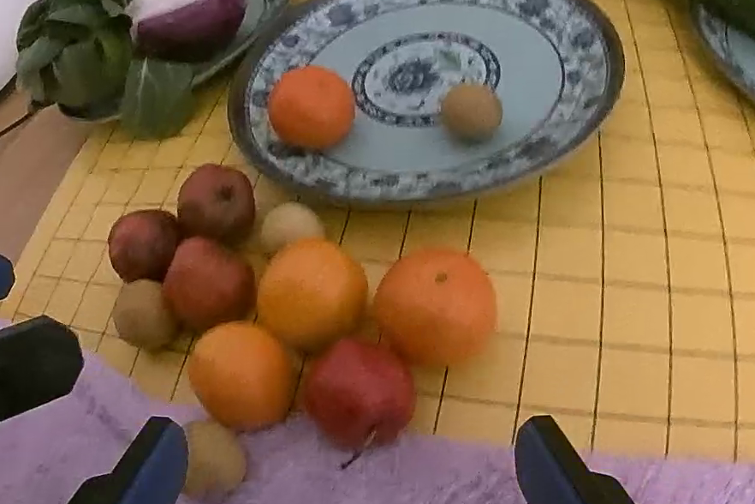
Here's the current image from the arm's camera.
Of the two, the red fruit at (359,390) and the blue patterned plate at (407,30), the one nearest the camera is the red fruit.
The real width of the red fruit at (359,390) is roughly 30 mm.
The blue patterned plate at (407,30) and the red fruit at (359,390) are 193 mm apart.
